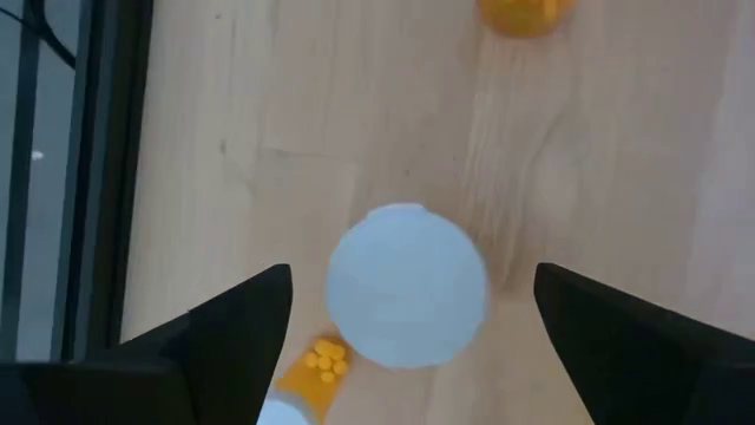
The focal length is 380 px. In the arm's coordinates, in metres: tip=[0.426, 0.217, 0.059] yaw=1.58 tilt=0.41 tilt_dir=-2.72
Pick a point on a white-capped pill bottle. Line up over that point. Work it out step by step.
White-capped pill bottle: at (407, 300)
Going straight down, the gripper lands at: (416, 283)
Gap right in the image ≈ -0.002 m
Gap up in the image ≈ -0.004 m
Image right, in the arm's axes = (cos(yaw), sin(yaw)) = (cos(1.58), sin(1.58)) = (-0.009, 1.000)
Image up, in the arm's axes = (-sin(yaw), cos(yaw)) = (-1.000, -0.009)
Move = gap right × image right + gap up × image up = -0.002 × (-0.009, 1.000) + (-0.004) × (-1.000, -0.009) = (0.004, -0.002) m
Goal = tip + move = (0.426, 0.217) + (0.004, -0.002) = (0.430, 0.215) m
Length of the move = √(0.004² + (-0.002)²) = 0.004 m
Lined up before the move (within 0.02 m)? 0.004 < 0.02, so yes
